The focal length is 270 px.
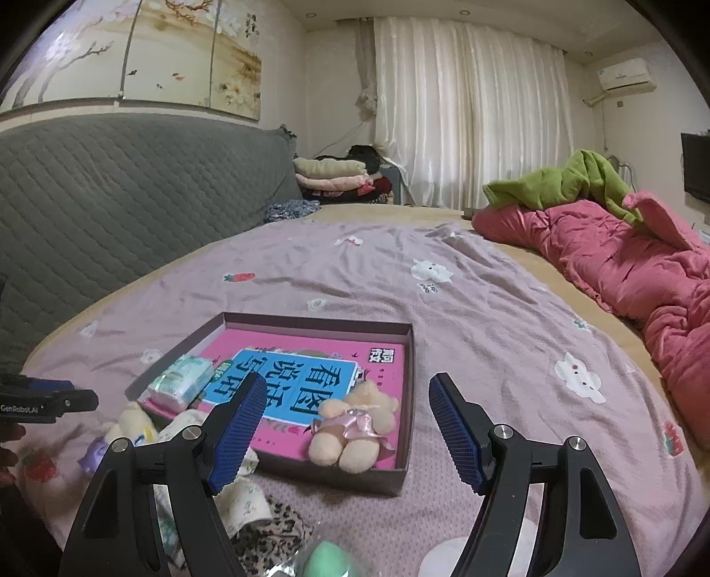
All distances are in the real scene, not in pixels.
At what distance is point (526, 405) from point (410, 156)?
276.1 cm

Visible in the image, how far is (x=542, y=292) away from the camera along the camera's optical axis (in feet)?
1.608

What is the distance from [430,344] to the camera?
0.355 metres

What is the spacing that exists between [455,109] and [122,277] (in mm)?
2941

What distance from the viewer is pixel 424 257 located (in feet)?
2.184

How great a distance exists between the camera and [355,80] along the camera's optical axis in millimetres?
2171

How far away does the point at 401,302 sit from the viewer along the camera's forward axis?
1.464ft

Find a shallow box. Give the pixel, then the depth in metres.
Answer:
[411, 377], 0.275 metres

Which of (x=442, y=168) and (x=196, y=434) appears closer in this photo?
(x=196, y=434)

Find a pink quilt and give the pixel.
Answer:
(621,266)

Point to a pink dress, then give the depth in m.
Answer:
(353, 422), 0.188 m

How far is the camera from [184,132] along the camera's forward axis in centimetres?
76.8

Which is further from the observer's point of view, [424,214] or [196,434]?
[424,214]

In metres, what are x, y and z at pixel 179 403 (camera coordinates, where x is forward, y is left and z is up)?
(0.236, 0.181, -0.105)

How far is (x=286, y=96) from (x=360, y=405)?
103.56 inches

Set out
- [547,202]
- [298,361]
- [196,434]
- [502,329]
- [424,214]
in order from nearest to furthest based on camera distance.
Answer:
1. [196,434]
2. [298,361]
3. [502,329]
4. [547,202]
5. [424,214]

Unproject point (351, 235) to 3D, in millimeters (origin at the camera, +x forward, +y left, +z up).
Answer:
(860, -4, 220)

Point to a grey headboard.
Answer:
(111,186)

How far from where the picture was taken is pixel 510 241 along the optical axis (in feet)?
2.838

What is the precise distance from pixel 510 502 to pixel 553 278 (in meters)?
0.758

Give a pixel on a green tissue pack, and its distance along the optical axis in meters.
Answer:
(182, 382), 0.253 meters

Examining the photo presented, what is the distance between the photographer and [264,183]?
136.1cm
